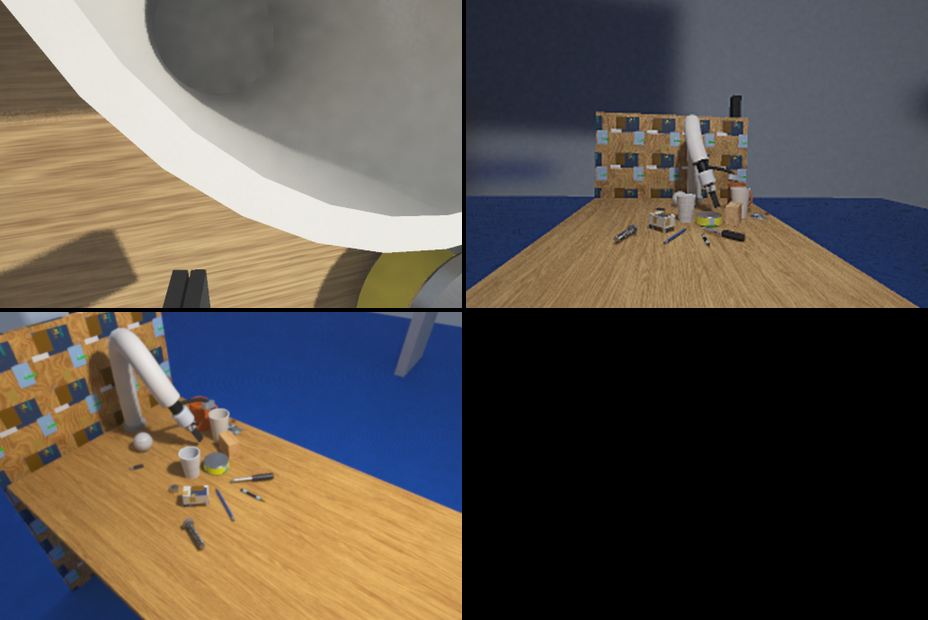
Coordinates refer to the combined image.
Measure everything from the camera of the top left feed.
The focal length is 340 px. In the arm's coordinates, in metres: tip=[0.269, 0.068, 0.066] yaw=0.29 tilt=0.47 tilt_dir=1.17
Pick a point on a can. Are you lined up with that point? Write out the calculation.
Can: pixel (451, 299)
Spot straight below the gripper: (183, 246)
Error right in the picture ≈ 0.098 m
Error up in the picture ≈ -0.021 m
Picture right, in the arm's axes = (cos(yaw), sin(yaw)) = (cos(0.29), sin(0.29)) = (0.958, 0.286)
Picture up, in the arm's axes = (-sin(yaw), cos(yaw)) = (-0.286, 0.958)
Move = error right × picture right + error up × picture up = 0.098 × (0.958, 0.286) + (-0.021) × (-0.286, 0.958) = (0.100, 0.008) m
Goal = tip + move = (0.269, 0.068) + (0.100, 0.008) = (0.369, 0.076) m
Distance to move = √(0.100² + 0.008²) = 0.100 m
Lined up (within 0.02 m)? 0.100 ≥ 0.02, so no
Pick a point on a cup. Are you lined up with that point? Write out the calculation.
Cup: pixel (311, 54)
Spot straight below the gripper: (183, 246)
Error right in the picture ≈ 0.038 m
Error up in the picture ≈ 0.071 m
Picture right, in the arm's axes = (cos(yaw), sin(yaw)) = (cos(0.29), sin(0.29)) = (0.958, 0.286)
Picture up, in the arm's axes = (-sin(yaw), cos(yaw)) = (-0.286, 0.958)
Move = error right × picture right + error up × picture up = 0.038 × (0.958, 0.286) + 0.071 × (-0.286, 0.958) = (0.016, 0.079) m
Goal = tip + move = (0.269, 0.068) + (0.016, 0.079) = (0.285, 0.147) m
Distance to move = √(0.016² + 0.079²) = 0.081 m
Lined up (within 0.02 m)? 0.081 ≥ 0.02, so no
